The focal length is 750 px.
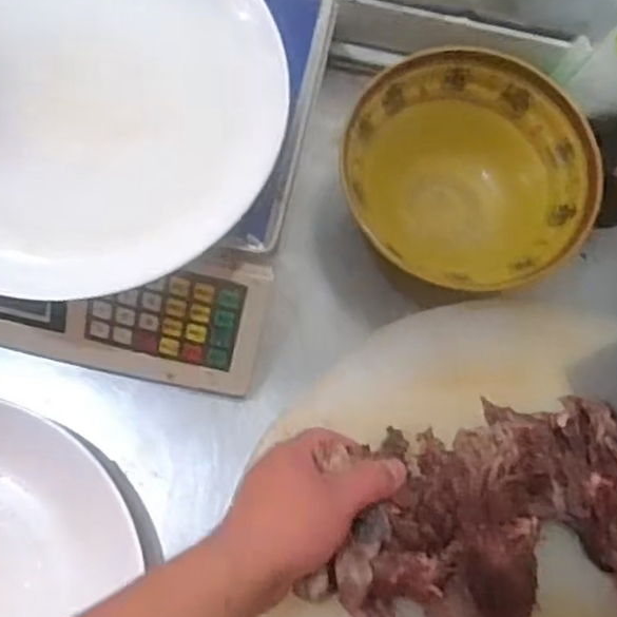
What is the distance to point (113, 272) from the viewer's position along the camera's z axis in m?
0.483

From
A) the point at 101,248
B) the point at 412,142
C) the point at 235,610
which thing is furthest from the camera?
the point at 412,142

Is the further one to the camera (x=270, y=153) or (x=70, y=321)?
(x=70, y=321)

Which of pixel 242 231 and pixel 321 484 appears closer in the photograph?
pixel 321 484

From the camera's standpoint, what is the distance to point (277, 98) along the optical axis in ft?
1.668

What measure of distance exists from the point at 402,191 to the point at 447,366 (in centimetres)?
15.1

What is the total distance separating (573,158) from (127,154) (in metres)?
0.343

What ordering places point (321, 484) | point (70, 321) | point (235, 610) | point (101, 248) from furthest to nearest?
point (70, 321), point (101, 248), point (321, 484), point (235, 610)

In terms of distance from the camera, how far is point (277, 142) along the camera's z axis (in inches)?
19.71

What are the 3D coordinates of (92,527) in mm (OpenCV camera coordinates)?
(-153, 154, 514)

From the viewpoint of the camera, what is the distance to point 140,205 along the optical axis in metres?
0.491

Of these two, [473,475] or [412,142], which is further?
[412,142]

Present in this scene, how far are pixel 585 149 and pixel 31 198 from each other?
0.412 metres

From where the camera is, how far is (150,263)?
485 millimetres

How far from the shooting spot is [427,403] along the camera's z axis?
58.3cm

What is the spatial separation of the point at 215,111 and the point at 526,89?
0.834 feet

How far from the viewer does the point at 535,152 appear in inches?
24.30

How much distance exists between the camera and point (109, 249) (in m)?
0.485

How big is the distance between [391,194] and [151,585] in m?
0.392

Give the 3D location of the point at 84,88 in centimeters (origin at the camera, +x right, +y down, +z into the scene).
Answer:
(-15.1, -14.8, 49.6)

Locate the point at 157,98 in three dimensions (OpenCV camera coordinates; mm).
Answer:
(-103, -142, 504)

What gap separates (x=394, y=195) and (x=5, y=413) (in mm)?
358

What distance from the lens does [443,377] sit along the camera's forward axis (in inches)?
23.74
